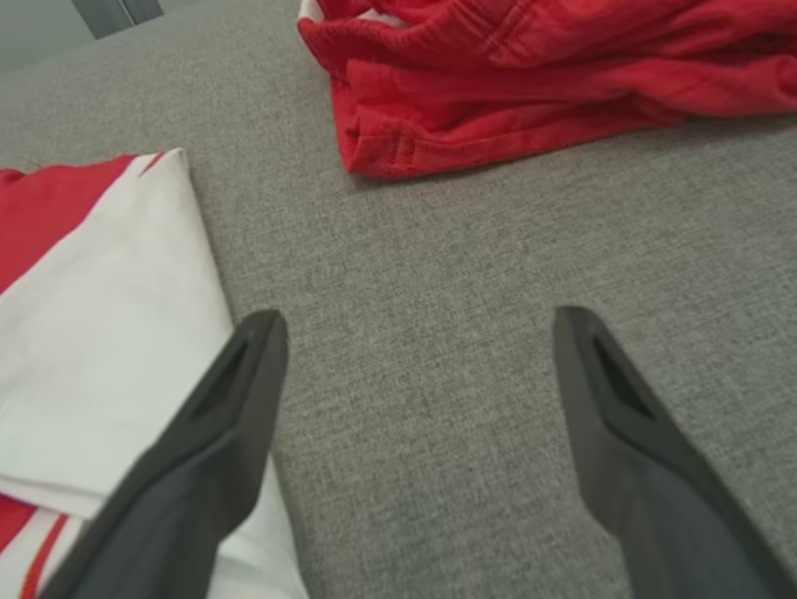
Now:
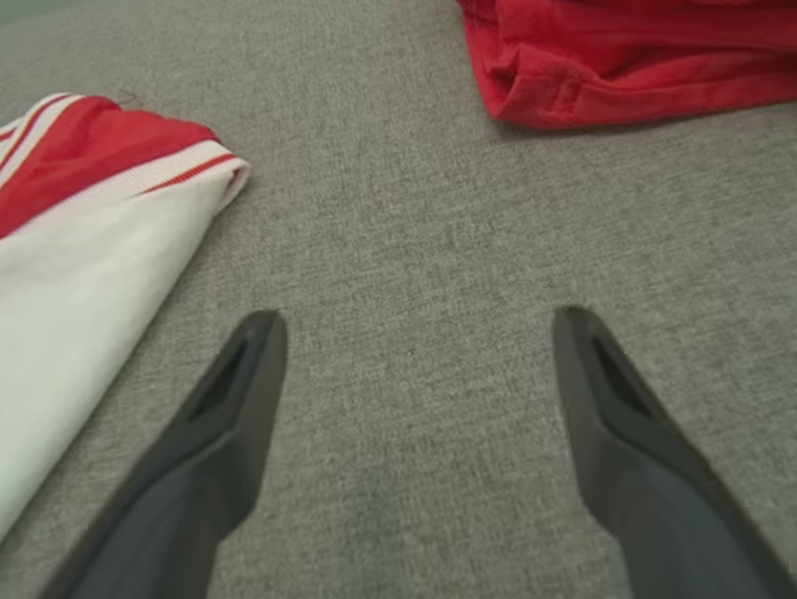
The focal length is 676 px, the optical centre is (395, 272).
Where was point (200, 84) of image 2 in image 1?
[100, 154]
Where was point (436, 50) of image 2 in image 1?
[307, 111]
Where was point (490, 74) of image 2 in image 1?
[348, 133]
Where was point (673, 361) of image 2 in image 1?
[485, 371]
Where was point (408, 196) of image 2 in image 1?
[276, 246]
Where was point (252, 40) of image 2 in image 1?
[148, 110]
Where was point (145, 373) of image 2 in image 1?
hidden
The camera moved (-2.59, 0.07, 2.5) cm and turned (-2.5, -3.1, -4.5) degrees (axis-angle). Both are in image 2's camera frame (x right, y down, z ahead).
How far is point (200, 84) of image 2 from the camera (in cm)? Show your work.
Same point in image 1: (100, 154)
Lens distortion: small
Without the rotation = (100, 154) rotated by (2.5, 3.1, 4.5) degrees = (151, 105)
Shift in x = 151 - 200 = -49 px
Pixels from centre = 151 - 395 = -244 px
Depth = (focal length × move right - pixels from centre × move ahead) / shift = (676 × (-2.59) - (-244) × 2.5) / (-49) = (-1750.84 - (-610)) / (-49) = -1140.84 / (-49) = 23.3 cm
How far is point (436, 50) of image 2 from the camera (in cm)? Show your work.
Same point in image 1: (307, 111)
Lens distortion: small
Without the rotation = (307, 111) rotated by (2.5, 3.1, 4.5) degrees = (357, 75)
Shift in x = 357 - 436 = -79 px
Pixels from centre = 357 - 395 = -38 px
Depth = (focal length × move right - pixels from centre × move ahead) / shift = (676 × (-2.59) - (-38) × 2.5) / (-79) = (-1750.84 - (-95)) / (-79) = -1655.84 / (-79) = 21.0 cm
